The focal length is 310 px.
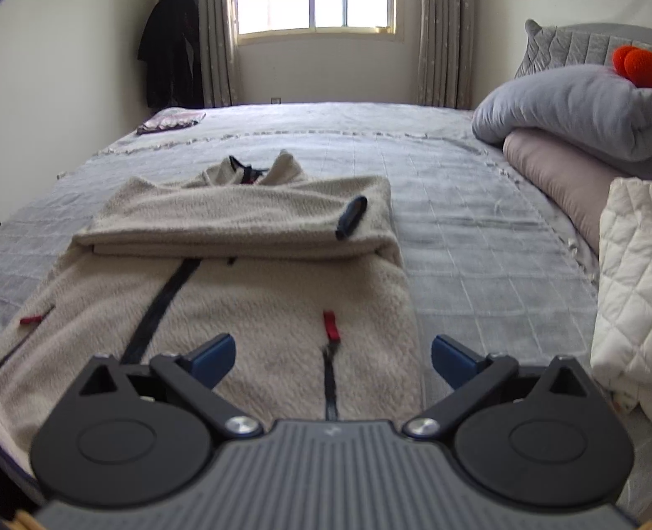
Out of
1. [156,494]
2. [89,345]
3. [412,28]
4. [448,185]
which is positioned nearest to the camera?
[156,494]

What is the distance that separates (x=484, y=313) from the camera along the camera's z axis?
1.042ft

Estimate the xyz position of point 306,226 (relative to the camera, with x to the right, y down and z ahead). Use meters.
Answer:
(-0.022, -0.045, 0.355)

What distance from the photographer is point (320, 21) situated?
6.592 feet

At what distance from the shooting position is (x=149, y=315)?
306mm

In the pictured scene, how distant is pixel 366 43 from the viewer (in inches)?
79.38

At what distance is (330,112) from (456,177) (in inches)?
30.95

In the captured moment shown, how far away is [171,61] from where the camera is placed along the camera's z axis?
177.2 cm

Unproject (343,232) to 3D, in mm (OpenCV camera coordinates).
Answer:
(20, -36, 346)

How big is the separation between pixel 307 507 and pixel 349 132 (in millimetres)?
1013

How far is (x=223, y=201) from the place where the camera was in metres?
0.452

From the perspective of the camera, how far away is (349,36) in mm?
1994

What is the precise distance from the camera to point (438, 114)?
1.285m

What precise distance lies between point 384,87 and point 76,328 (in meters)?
2.589

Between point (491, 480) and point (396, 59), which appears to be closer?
point (491, 480)

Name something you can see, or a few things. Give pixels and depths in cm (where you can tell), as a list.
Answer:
- small folded cloth (172,119): 121.6 cm
- fleece (253,328): 29.0 cm
- dark cuff (351,211): 37.6 cm
- black zip (161,298): 32.7 cm
- thick band (244,224)
- window (315,13)

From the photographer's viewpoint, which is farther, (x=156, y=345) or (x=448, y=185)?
(x=448, y=185)

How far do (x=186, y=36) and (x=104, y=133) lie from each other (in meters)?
0.990
